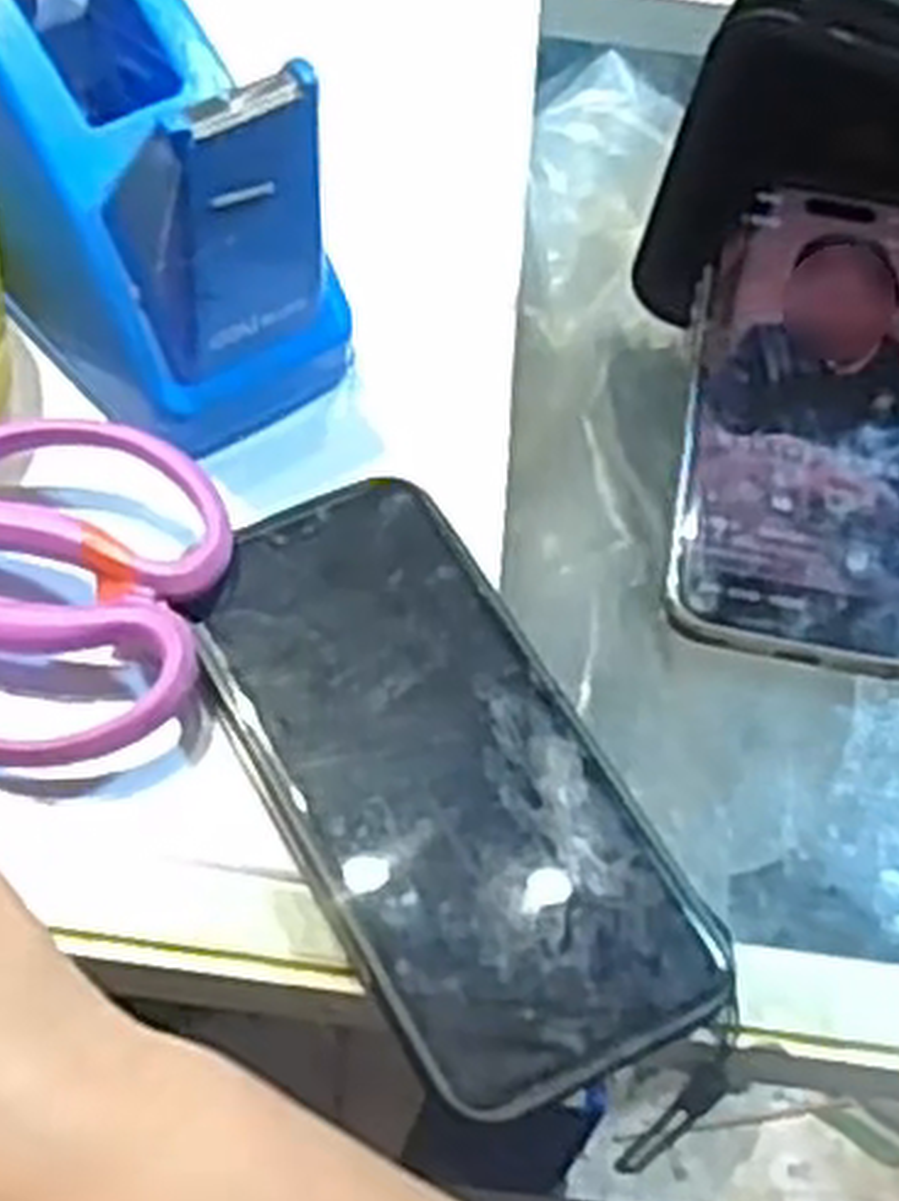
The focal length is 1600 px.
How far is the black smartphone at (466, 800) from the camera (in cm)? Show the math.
Opposite edges: (280, 515), (616, 1076)
True size across the line of sight ≈ 15.6 cm
Size in pixels = sqrt((616 - 280)^2 + (1076 - 515)^2) = 654 px
Depth = focal length * true size / size in pixels = 1600 * 15.6 / 654 = 38.2 cm
